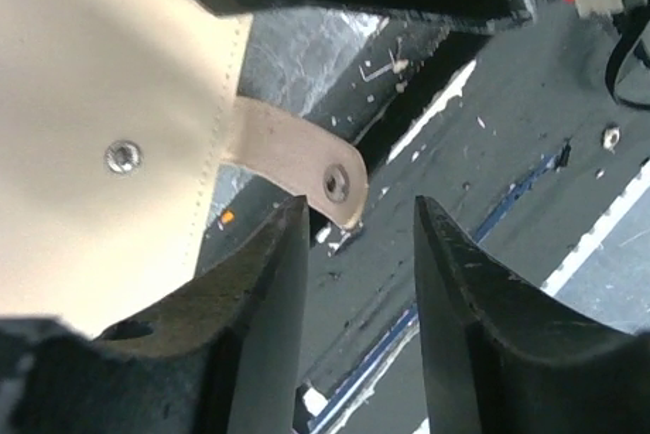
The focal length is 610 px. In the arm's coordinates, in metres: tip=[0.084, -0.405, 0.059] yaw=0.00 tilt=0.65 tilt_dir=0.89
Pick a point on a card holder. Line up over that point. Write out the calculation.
Card holder: at (27, 161)
Where the gripper would land: (318, 169)
Offset right in the picture: about -0.070 m
Offset up in the picture: about 0.015 m
Picture right, in the arm's axes = (cos(yaw), sin(yaw)) = (cos(0.00), sin(0.00)) = (1.000, 0.000)
Picture up, in the arm's axes = (-sin(yaw), cos(yaw)) = (0.000, 1.000)
Move = offset right * picture right + offset up * picture up = -0.070 * (1.000, 0.000) + 0.015 * (0.000, 1.000) = (-0.070, 0.015) m
Goal = tip + move = (0.084, -0.405) + (-0.070, 0.015) = (0.014, -0.390) m
Distance to move = sqrt((-0.070)^2 + 0.015^2) = 0.072 m
Already lined up (within 0.02 m)? 0.072 >= 0.02, so no
